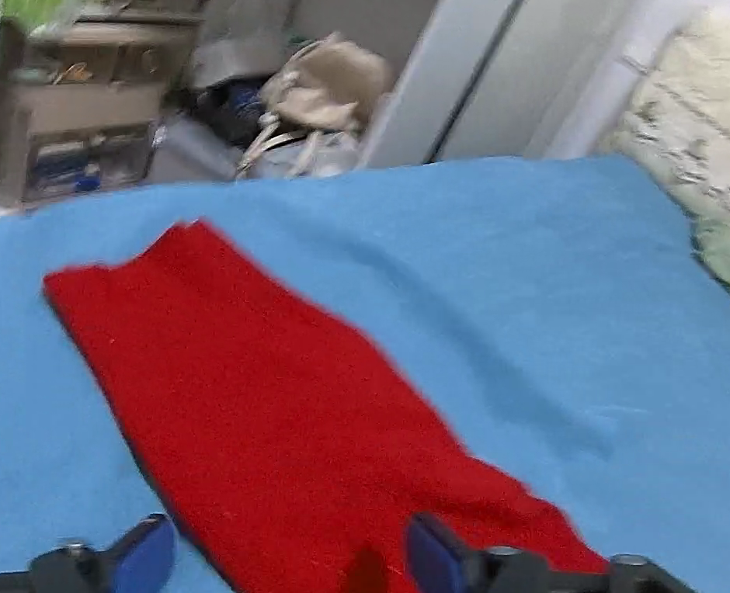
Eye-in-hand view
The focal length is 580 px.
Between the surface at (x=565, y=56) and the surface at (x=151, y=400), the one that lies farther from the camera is the surface at (x=565, y=56).
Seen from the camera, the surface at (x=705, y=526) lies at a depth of 294 mm.
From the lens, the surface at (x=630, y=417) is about 336 mm away.
